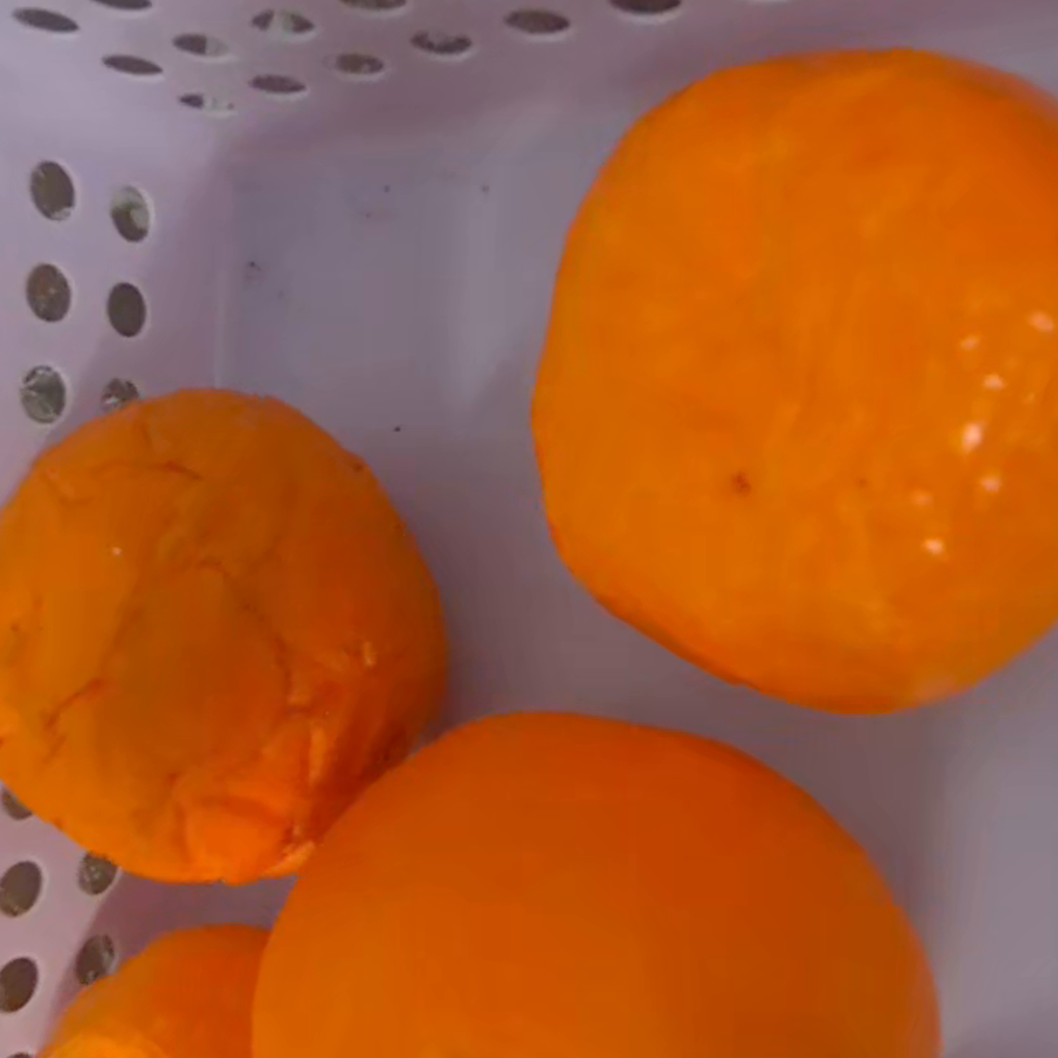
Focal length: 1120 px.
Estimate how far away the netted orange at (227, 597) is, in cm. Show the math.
Physical size ≈ 5.8 cm
Edge pixels: (44, 817), (348, 453)
Size in pixels = √((348 - 44)² + (817 - 453)²) = 474 px
Depth = focal length · physical size / size in pixels = 1120 · 5.8 / 474 = 13.7 cm
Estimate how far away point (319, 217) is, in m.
0.189
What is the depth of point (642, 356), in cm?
11.2
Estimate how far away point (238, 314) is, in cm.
19.8
